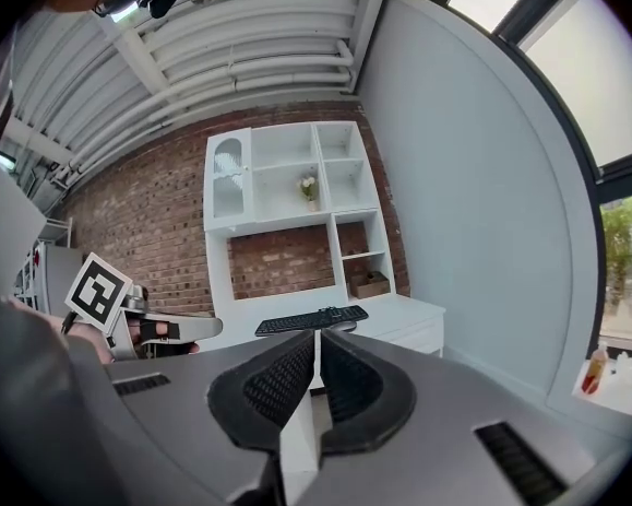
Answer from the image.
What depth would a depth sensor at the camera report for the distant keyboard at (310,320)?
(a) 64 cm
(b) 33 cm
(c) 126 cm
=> a
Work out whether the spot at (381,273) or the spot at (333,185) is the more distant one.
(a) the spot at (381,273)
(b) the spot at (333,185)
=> b
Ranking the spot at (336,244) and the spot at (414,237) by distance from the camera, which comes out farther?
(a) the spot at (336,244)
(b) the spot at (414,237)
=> b
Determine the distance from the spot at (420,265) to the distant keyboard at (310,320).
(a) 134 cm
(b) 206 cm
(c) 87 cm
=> c
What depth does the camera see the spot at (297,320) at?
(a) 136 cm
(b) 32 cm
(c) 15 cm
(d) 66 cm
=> d
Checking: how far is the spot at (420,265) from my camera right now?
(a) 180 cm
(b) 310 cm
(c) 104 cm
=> c
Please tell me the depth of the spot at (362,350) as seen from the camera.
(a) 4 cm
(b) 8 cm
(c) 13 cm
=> b
